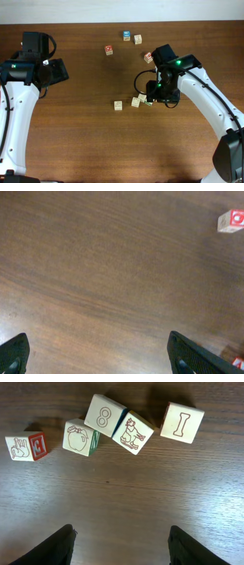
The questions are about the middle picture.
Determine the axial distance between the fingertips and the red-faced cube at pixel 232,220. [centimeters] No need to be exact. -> 24
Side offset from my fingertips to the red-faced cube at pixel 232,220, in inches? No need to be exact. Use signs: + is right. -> 9
